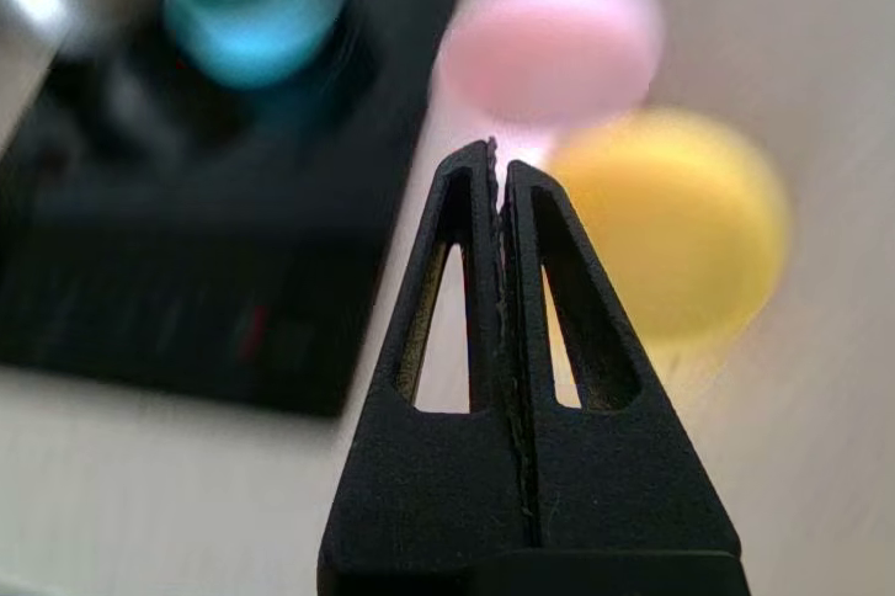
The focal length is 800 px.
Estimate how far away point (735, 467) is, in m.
0.348
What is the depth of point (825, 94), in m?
0.424
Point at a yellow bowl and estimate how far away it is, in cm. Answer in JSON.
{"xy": [666, 176], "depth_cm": 40.3}
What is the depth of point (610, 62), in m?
0.450
